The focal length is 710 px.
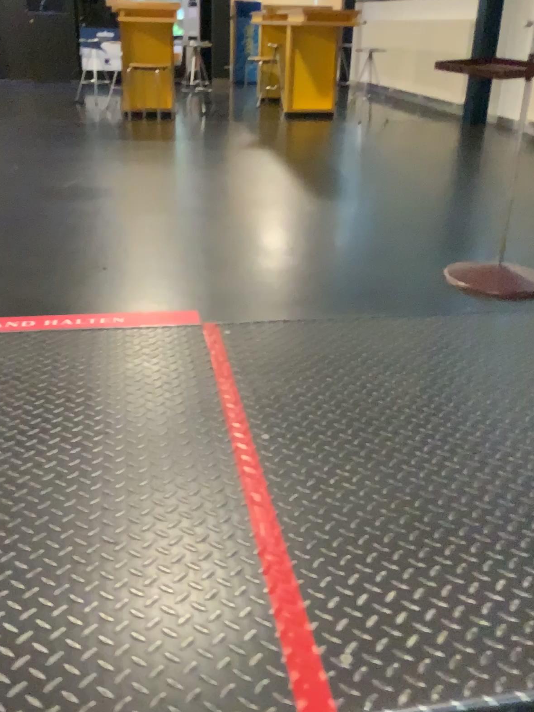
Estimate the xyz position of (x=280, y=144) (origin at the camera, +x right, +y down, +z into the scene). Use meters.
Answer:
(0.09, -1.44, 4.79)

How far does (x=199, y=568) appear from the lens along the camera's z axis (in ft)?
3.74

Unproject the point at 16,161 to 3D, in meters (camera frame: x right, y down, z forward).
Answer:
(-1.48, -1.15, 4.13)

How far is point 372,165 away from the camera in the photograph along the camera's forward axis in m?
4.25

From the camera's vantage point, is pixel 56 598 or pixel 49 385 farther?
pixel 49 385

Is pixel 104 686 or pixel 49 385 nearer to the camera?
pixel 104 686

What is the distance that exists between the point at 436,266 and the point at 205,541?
1.66 m

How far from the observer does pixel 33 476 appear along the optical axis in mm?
1338

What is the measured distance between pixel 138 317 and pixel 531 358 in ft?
3.53

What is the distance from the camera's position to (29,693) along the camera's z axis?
0.92 meters

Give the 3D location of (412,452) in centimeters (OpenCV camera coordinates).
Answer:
(29, 20, 146)

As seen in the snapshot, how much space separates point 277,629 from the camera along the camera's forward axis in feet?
3.38

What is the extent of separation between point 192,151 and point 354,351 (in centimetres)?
300

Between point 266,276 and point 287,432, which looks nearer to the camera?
point 287,432

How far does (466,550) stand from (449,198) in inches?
103

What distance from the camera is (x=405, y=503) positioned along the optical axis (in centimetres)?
131

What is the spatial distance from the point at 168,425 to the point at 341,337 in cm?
65

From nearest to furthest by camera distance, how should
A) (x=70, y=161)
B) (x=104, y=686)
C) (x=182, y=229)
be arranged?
(x=104, y=686)
(x=182, y=229)
(x=70, y=161)

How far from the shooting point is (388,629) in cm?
104

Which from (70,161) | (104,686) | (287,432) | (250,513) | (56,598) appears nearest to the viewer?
(104,686)

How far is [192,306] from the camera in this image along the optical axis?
2131 millimetres

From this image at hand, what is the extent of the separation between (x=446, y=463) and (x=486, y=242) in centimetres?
162

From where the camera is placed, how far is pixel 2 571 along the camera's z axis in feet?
3.65
